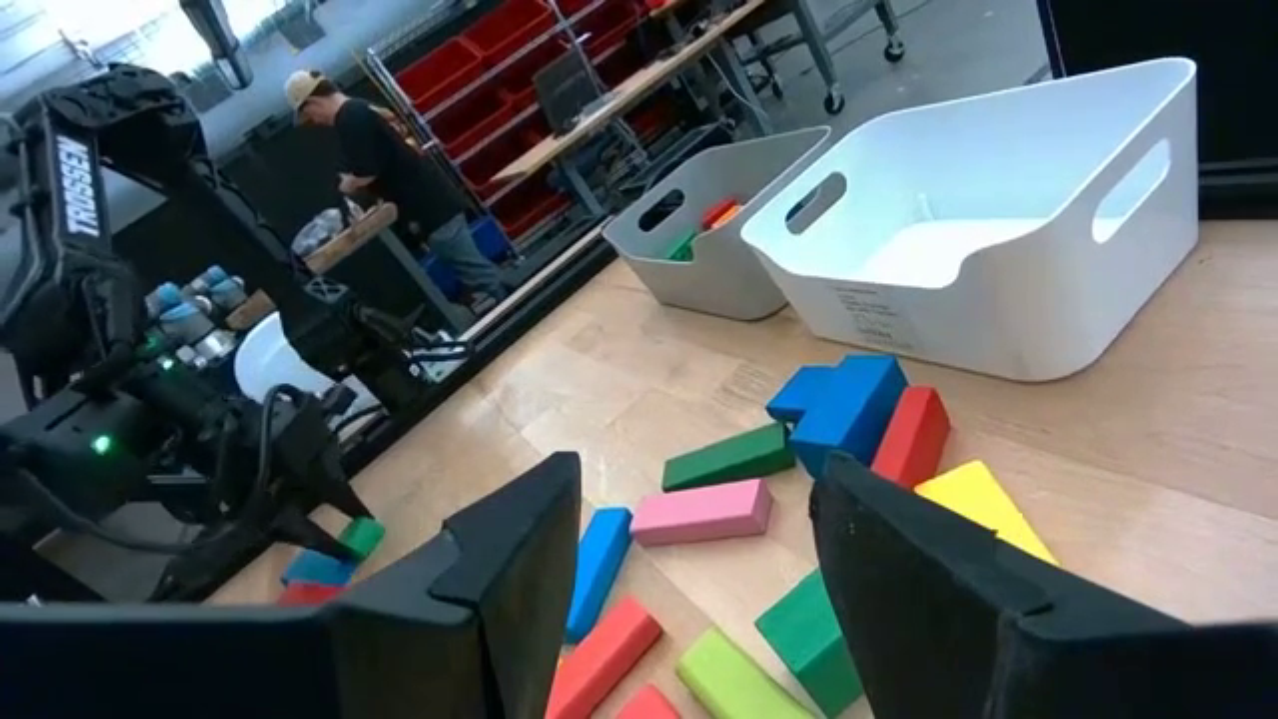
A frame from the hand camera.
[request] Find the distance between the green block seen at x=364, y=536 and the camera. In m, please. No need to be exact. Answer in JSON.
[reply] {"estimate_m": 0.54}
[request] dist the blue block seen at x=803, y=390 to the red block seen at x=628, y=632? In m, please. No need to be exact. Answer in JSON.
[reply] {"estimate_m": 0.15}
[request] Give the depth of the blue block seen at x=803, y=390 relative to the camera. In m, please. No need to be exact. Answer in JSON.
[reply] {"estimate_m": 0.34}
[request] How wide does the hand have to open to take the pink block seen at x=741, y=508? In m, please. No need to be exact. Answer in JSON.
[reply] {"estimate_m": 0.03}
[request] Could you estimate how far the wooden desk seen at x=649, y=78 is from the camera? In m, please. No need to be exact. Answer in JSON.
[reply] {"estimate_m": 3.23}
